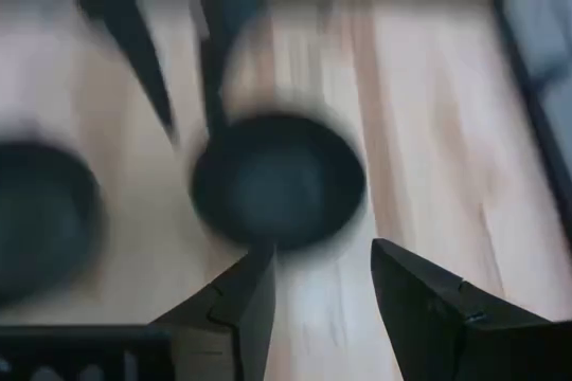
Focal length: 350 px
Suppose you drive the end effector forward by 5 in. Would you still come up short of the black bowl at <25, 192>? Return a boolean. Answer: True
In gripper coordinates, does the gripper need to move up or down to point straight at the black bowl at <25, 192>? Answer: Down
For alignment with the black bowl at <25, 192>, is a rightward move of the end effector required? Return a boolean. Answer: False
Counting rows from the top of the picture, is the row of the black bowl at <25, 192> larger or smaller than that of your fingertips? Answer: Smaller
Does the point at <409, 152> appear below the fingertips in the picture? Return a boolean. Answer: False
